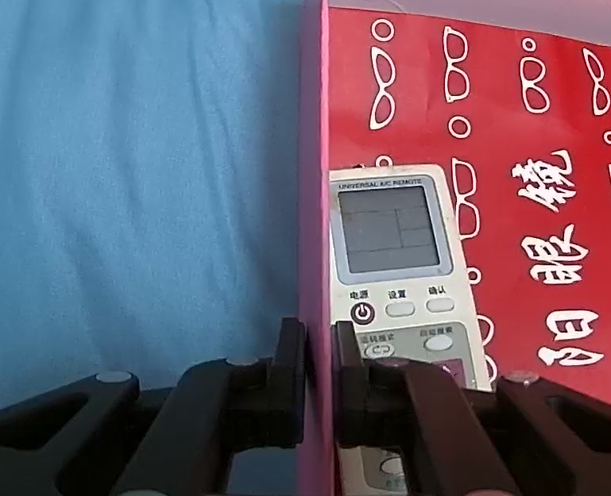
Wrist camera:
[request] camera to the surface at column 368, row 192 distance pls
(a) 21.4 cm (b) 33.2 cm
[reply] a
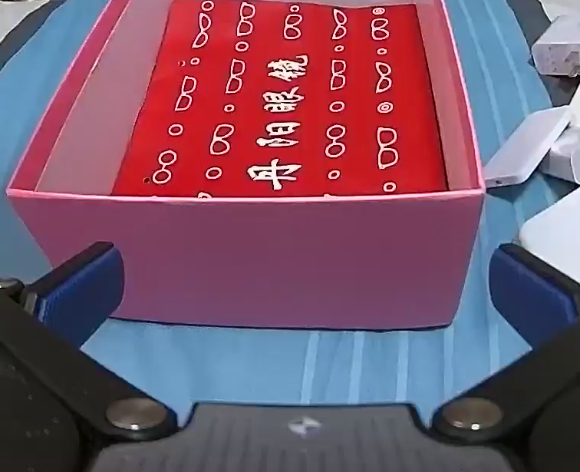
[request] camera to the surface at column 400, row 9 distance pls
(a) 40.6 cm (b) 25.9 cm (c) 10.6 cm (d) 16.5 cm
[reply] a
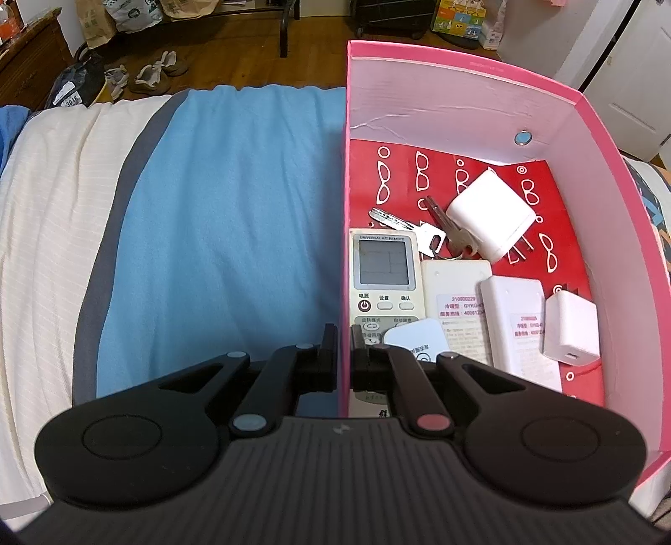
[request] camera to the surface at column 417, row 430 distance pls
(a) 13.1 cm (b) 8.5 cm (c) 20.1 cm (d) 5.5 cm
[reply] d
